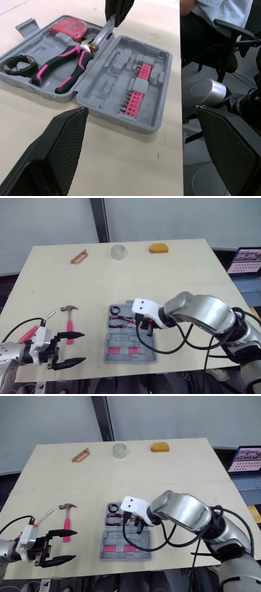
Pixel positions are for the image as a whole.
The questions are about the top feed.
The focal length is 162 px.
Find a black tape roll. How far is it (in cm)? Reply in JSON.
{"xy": [18, 65], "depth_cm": 23.4}
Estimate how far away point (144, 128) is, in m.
0.199
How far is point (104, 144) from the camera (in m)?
0.194
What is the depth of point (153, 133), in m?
0.218
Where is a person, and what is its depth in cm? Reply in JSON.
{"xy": [216, 17], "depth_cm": 85.1}
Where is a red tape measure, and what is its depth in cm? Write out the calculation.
Location: (69, 31)
Endpoints: (54, 24), (86, 33)
Span in pixels = √((86 - 54)² + (33 - 24)²) = 33 px
Real span ≈ 6.1 cm
Distance = focal length · real span / span in pixels = 162 · 6.1 / 33 = 29.9 cm
